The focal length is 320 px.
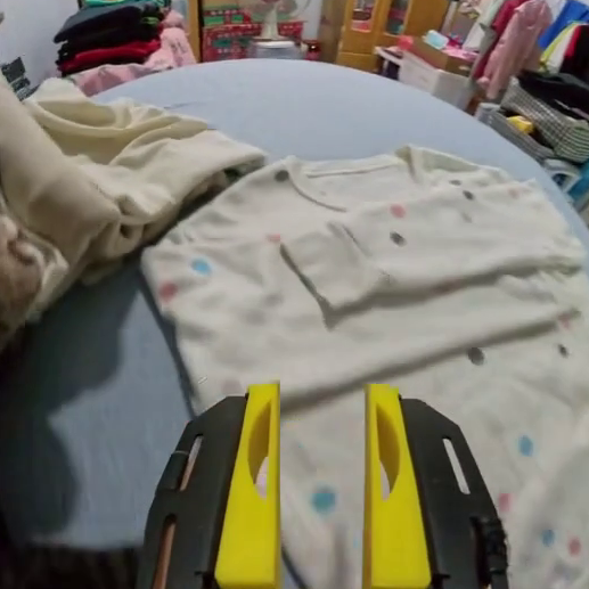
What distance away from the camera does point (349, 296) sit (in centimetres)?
30.3

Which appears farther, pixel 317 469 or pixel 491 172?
pixel 491 172

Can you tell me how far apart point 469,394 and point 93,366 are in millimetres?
371

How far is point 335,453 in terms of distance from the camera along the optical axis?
22.4 cm

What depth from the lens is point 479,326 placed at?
0.995 ft

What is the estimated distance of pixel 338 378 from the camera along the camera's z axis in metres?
0.260

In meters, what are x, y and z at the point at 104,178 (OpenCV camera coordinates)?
(-0.218, -0.148, 0.341)

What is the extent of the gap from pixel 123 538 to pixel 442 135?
0.814 meters

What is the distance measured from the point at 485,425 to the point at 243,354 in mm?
236

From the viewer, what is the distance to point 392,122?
61.0 centimetres

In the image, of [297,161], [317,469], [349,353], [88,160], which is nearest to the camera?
[317,469]

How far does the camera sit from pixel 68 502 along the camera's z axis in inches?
7.98

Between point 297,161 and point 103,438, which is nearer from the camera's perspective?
point 103,438

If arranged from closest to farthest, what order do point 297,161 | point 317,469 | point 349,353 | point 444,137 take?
point 317,469 → point 349,353 → point 297,161 → point 444,137

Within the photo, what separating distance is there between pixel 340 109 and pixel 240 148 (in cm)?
30.0

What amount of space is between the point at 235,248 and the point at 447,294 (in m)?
0.233

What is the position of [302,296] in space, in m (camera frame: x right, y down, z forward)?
(0.007, 0.002, 0.308)

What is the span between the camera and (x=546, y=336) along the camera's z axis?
0.324 metres

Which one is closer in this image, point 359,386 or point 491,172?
point 359,386

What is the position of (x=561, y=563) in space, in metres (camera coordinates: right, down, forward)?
(0.282, 0.253, 0.174)

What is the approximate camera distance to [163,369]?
283mm

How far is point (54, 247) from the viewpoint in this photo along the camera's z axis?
0.239m

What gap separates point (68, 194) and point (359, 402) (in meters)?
0.303
